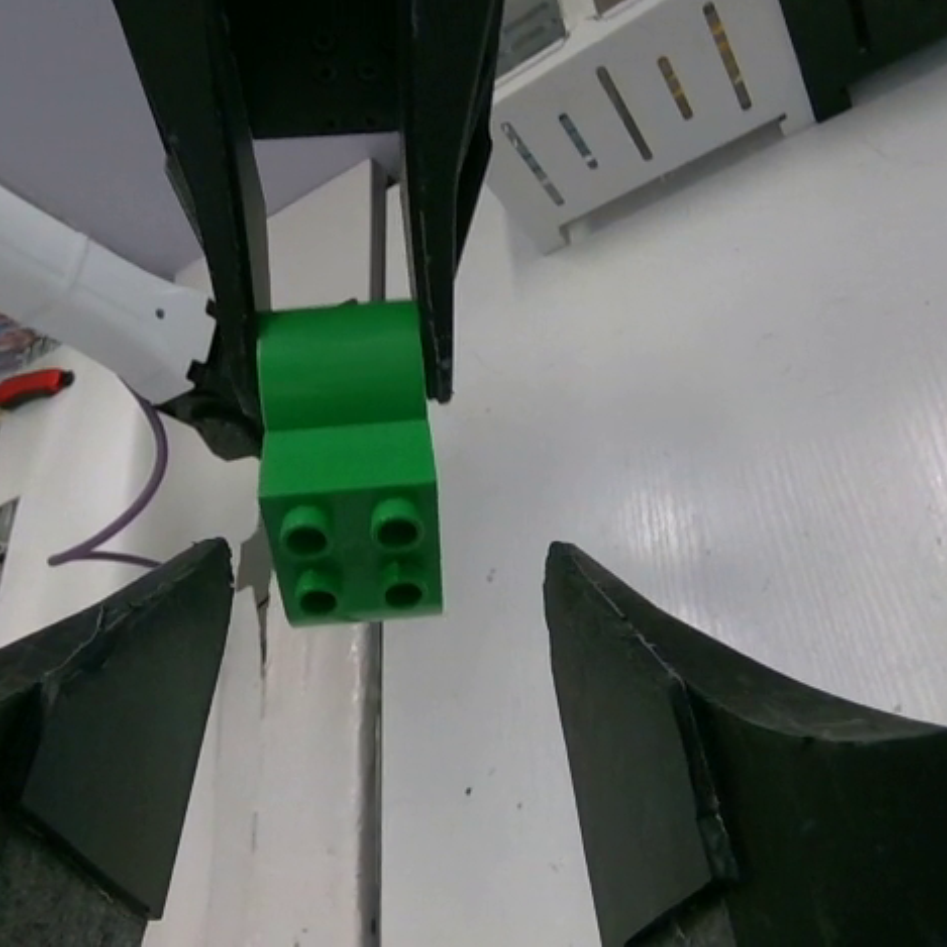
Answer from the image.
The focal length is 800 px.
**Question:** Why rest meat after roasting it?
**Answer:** Resting lets the juices settle, so the meat loses less of them when it is cut.

**Question:** From fingertips to the white container at x=651, y=110, what's the distance?
**Answer:** approx. 420 millimetres

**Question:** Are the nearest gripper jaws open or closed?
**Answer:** The nearest gripper jaws are open.

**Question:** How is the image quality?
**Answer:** Slightly soft and grainy, but clear enough

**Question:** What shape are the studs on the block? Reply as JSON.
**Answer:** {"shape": "round"}

